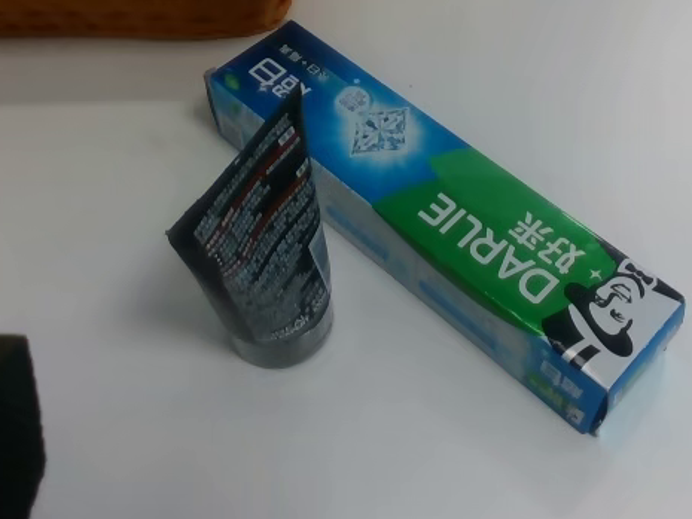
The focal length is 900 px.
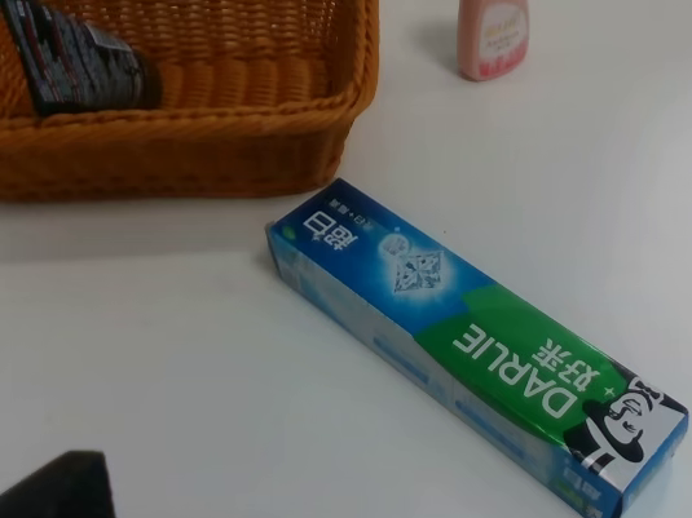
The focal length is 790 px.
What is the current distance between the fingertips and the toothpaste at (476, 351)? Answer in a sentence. The fingertips are 266 millimetres from the toothpaste at (476, 351).
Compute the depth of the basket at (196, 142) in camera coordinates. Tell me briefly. Around 443 millimetres.
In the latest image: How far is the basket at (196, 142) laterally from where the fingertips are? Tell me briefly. Estimate: 116 millimetres to the left.
